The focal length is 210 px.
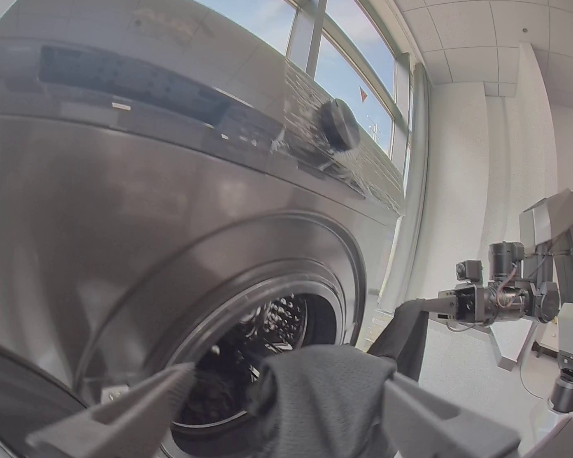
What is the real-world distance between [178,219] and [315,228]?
14.9cm

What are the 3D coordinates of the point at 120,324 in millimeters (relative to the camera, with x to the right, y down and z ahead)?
(-110, 61, 108)

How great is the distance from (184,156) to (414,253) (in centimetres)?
248.2

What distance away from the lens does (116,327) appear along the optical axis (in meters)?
0.106

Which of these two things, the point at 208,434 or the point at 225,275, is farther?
the point at 208,434

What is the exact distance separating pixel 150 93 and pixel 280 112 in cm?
9.8

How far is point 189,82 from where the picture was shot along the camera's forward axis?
0.363ft

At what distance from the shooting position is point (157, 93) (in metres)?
0.104

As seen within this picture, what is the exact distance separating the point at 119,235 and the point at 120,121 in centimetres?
6.6

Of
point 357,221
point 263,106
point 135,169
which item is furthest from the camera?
point 357,221

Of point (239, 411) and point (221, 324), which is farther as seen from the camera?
point (239, 411)

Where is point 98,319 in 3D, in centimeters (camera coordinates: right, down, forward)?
(-11.7, 5.4, 9.7)

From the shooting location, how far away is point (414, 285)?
84.01 inches

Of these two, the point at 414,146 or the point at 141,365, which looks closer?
the point at 141,365

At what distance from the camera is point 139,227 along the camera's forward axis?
4.42 inches

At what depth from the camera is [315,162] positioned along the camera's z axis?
8.07 inches

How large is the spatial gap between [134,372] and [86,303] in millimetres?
71

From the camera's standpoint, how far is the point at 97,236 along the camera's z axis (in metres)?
0.095

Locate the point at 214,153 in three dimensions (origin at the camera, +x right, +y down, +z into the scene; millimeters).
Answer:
(-48, -52, 139)

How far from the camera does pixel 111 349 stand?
0.104m

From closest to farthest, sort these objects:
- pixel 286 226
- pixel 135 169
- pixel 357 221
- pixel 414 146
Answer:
pixel 135 169 → pixel 286 226 → pixel 357 221 → pixel 414 146

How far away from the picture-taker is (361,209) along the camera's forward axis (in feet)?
0.967

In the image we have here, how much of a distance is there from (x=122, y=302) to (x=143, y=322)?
0.077 feet
